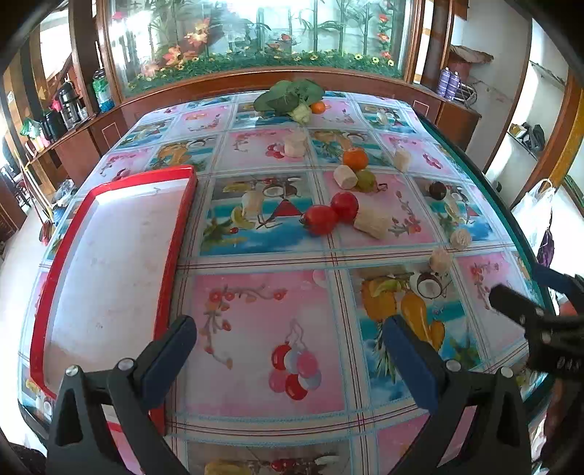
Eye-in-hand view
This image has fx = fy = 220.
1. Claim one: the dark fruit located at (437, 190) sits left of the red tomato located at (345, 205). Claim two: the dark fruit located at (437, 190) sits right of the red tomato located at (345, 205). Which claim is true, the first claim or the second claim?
The second claim
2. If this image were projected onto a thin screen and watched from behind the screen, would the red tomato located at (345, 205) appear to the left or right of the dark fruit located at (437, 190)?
Right
